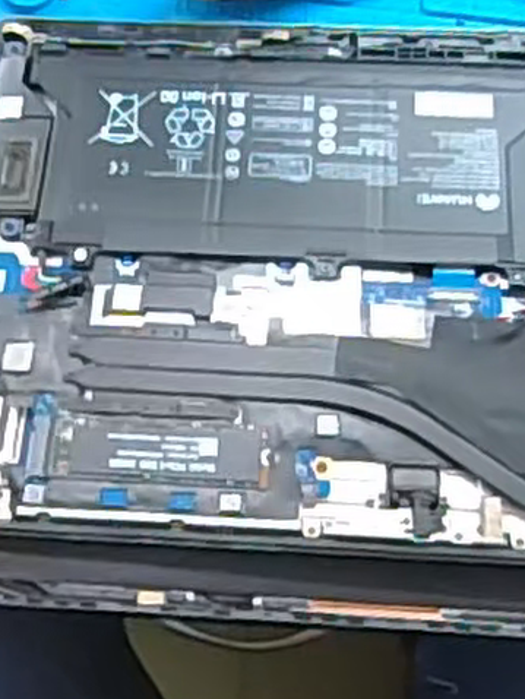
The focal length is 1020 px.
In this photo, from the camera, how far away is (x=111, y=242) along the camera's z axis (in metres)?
0.39

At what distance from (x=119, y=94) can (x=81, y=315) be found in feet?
0.32

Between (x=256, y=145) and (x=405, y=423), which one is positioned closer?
(x=405, y=423)

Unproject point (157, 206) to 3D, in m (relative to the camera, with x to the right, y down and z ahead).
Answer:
(-0.041, -0.056, 0.391)

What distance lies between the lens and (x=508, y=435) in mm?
355

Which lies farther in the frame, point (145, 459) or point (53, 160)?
point (53, 160)

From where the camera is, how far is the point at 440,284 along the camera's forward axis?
14.95 inches

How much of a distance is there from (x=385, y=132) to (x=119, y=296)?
0.12 meters

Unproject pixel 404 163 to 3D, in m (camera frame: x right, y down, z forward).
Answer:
(0.055, -0.073, 0.394)

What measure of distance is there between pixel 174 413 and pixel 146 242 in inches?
2.71

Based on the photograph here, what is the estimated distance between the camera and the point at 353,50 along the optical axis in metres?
0.42

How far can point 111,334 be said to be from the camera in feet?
1.23

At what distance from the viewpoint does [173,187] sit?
39.5 centimetres

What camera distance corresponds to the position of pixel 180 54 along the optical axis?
1.369ft

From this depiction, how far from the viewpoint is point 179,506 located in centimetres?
35.4

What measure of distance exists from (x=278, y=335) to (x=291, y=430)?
3.6 centimetres

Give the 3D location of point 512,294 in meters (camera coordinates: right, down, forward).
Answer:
(0.093, -0.021, 0.379)

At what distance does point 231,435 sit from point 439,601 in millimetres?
93

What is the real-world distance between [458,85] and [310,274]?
4.08 inches

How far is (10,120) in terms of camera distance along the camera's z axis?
40.5 centimetres
